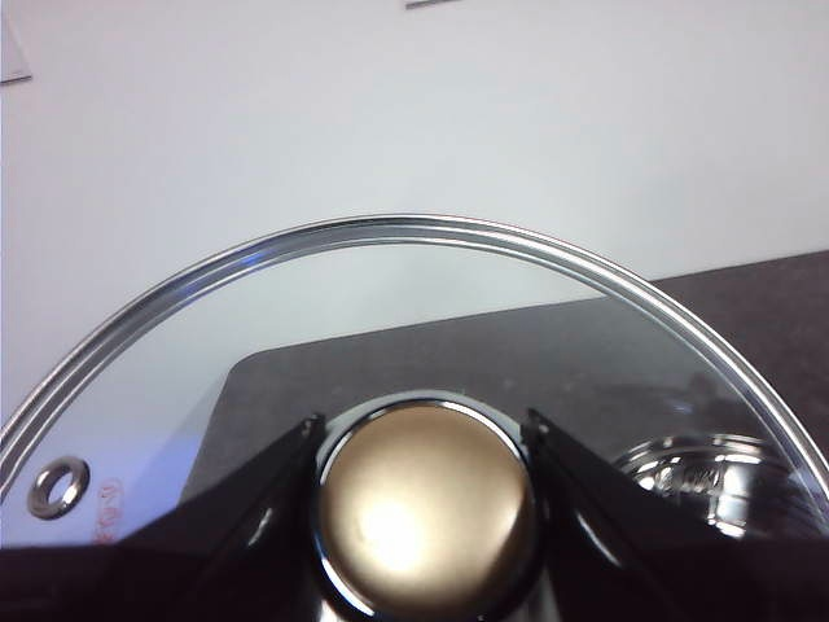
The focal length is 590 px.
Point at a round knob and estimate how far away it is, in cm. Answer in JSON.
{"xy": [428, 515], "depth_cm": 10.0}
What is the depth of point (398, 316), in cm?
97.9
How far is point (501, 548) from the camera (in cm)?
9.7
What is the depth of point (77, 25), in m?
0.73
